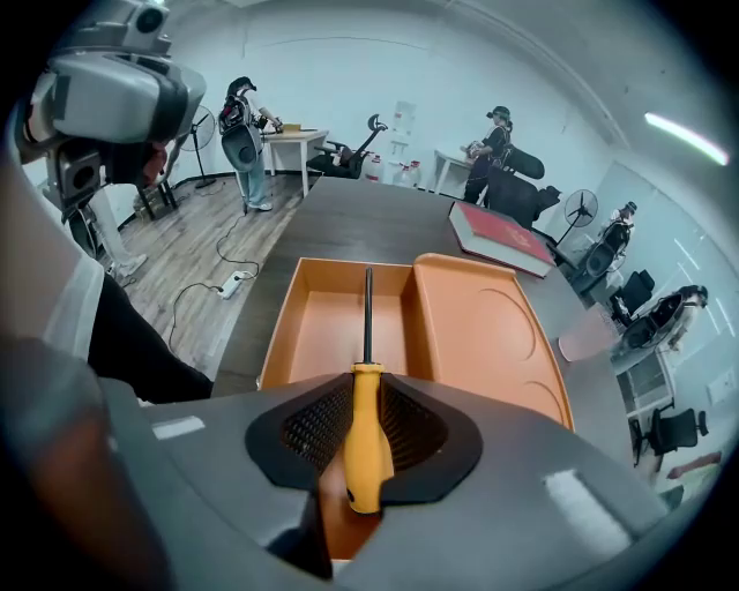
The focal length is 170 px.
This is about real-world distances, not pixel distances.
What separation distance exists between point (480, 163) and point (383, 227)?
2.123 metres

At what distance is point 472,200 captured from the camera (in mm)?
1907

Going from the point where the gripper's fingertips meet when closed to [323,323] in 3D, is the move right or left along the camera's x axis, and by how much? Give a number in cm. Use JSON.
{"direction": "left", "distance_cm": 4.5}

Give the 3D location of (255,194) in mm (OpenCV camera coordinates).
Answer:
(-1251, -1046, 1553)

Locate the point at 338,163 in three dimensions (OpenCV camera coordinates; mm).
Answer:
(-362, -1448, 1708)

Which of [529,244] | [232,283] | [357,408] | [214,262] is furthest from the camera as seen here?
[214,262]

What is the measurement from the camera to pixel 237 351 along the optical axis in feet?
0.501

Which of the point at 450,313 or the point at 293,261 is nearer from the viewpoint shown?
the point at 450,313

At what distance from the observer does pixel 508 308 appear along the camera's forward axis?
15.6 centimetres

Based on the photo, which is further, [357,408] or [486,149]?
[486,149]

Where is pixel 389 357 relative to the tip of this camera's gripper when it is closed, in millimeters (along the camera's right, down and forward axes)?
(26, 16, 65)

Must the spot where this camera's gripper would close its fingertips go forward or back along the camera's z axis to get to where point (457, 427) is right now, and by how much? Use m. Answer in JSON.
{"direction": "back", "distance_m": 0.062}

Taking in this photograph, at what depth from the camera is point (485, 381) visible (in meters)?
0.107

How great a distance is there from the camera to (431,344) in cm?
12.4

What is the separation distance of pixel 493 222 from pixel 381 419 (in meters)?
0.485

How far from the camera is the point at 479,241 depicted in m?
0.315

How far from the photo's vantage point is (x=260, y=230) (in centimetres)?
148.8

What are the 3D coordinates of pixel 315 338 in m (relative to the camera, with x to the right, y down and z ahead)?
(-0.058, 0.051, 0.175)

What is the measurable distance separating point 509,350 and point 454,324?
59mm

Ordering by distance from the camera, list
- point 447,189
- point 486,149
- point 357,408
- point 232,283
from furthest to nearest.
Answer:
point 447,189
point 486,149
point 232,283
point 357,408

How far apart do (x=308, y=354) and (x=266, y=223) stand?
1.892 meters

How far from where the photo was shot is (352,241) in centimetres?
29.7

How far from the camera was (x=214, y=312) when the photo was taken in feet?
2.941

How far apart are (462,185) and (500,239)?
109.34 inches

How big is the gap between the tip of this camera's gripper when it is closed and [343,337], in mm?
77

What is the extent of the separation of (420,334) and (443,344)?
27 mm
